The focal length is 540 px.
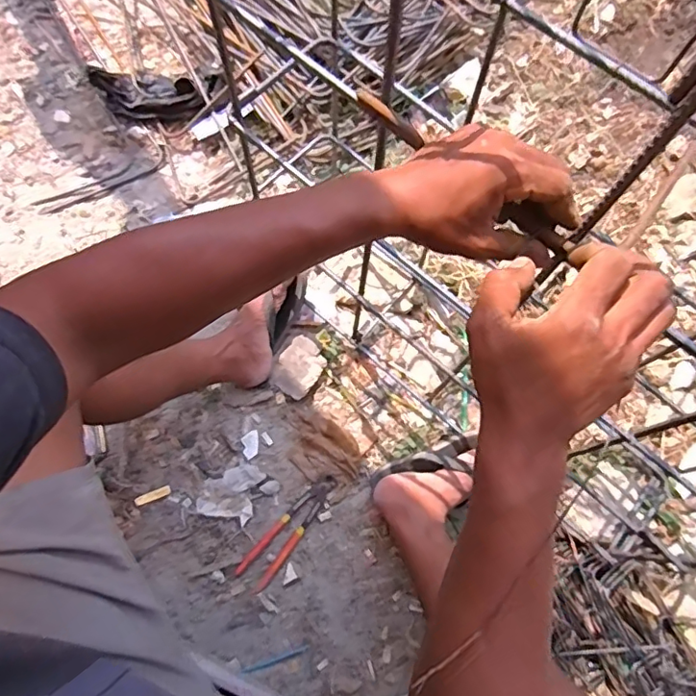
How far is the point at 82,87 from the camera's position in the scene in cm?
109.2

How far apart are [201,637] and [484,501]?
2.287 feet

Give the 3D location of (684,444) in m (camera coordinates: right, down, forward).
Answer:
(0.584, 0.167, 0.938)

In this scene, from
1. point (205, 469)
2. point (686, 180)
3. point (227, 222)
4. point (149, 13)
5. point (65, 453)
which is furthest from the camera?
point (149, 13)

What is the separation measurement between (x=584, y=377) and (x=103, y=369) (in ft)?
1.00

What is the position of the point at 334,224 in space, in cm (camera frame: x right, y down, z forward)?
(-1.0, -8.4, 37.0)

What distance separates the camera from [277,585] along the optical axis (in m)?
0.89

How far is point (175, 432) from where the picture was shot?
0.94m

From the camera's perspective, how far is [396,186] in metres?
0.37

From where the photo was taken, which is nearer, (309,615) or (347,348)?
(309,615)

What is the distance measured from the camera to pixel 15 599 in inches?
20.57

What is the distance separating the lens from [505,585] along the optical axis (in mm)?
328

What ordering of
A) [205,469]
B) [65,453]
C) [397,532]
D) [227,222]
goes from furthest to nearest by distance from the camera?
1. [205,469]
2. [397,532]
3. [65,453]
4. [227,222]

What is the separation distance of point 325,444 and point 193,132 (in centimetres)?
67.2

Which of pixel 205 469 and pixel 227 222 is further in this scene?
pixel 205 469

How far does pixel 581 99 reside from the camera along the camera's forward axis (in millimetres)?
1112

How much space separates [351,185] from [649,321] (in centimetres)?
21.1

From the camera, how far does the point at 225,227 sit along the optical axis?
35.7 centimetres

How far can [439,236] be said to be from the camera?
0.38 m

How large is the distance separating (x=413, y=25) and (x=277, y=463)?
88.6 centimetres

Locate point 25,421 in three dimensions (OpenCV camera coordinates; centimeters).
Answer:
(-17.9, 4.1, 30.0)

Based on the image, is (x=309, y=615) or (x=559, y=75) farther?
(x=559, y=75)

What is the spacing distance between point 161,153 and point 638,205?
0.94 metres
